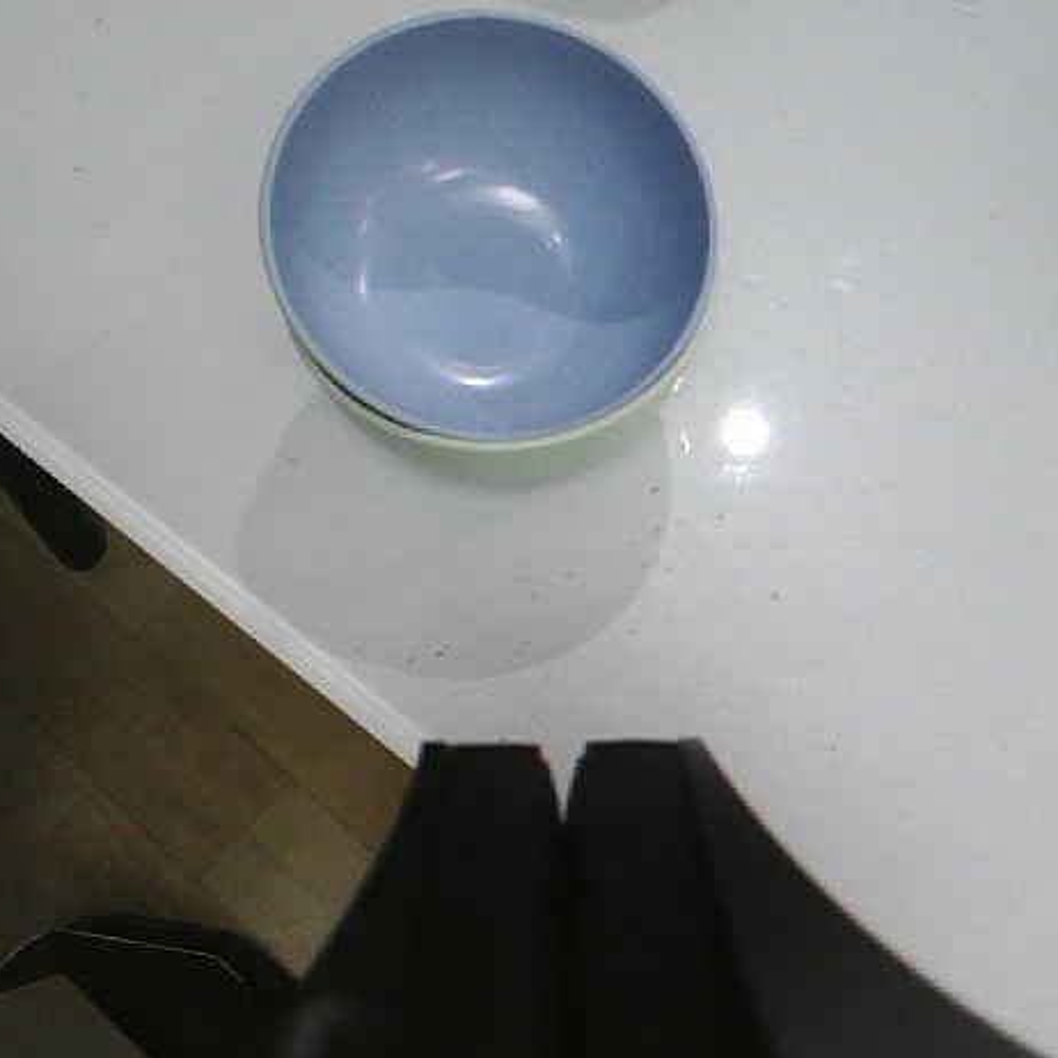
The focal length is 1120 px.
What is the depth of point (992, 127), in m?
0.45
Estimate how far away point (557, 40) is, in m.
0.34
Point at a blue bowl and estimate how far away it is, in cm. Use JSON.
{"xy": [486, 204], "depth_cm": 39.0}
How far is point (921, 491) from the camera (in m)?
0.37
